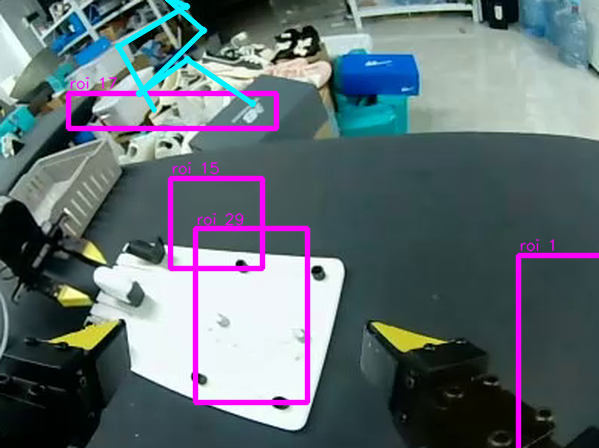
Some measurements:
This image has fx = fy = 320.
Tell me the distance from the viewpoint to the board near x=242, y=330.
~28.0 cm
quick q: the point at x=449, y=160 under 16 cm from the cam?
no
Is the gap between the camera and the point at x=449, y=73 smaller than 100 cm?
no
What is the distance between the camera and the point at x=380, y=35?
~235.5 cm
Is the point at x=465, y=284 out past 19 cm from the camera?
yes
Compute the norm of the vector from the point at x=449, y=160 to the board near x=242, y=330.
~29.2 cm
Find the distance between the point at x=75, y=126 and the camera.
~119.1 cm
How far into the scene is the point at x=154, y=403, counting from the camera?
~25.6 cm
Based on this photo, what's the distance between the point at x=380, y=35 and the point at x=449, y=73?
~90.8 cm
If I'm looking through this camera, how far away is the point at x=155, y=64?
~278.4 cm
